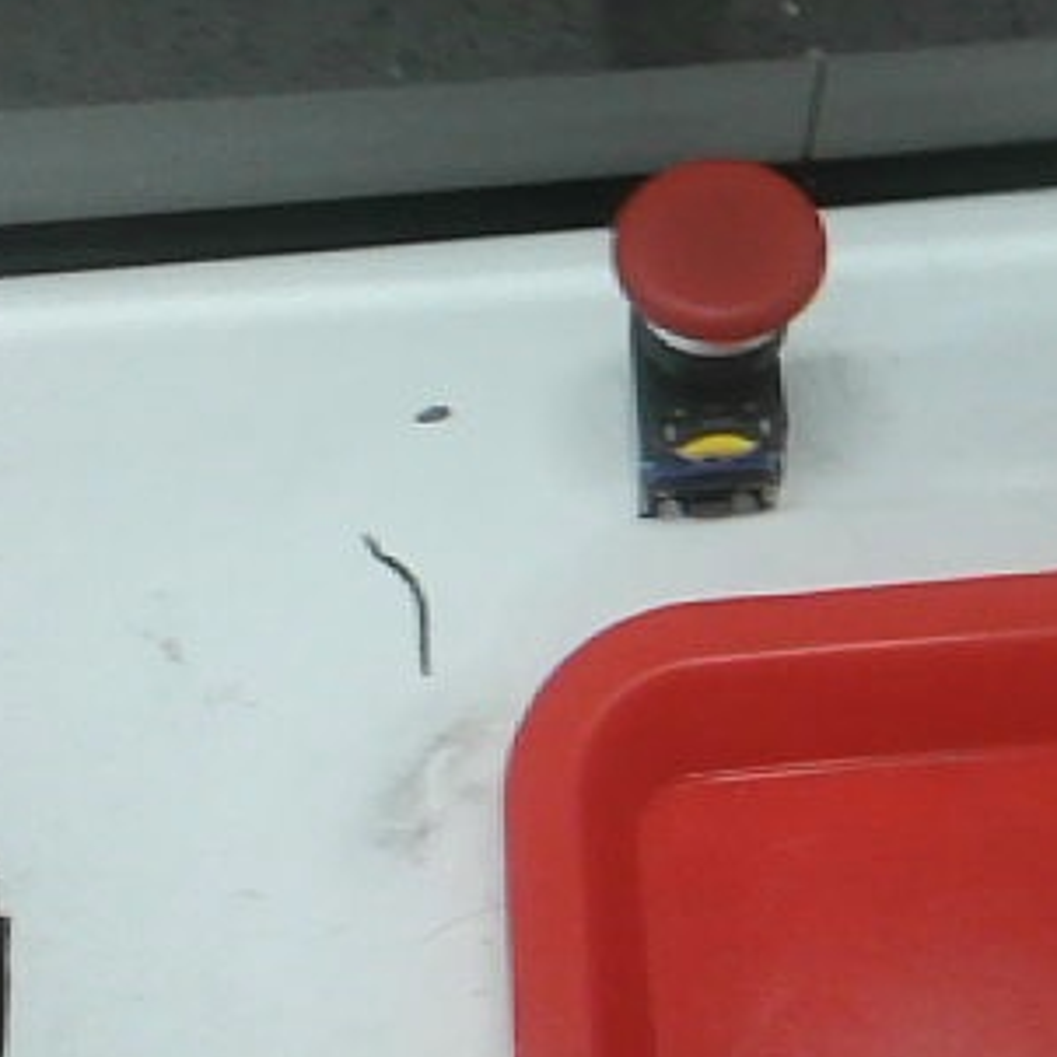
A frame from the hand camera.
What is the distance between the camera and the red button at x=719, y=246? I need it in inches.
Depth: 11.9in.
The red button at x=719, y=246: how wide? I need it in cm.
Probably around 3.7cm.
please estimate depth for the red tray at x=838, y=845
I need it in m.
0.323m, roughly.
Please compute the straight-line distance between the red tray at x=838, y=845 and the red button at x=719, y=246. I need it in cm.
I'd say 11.4cm.
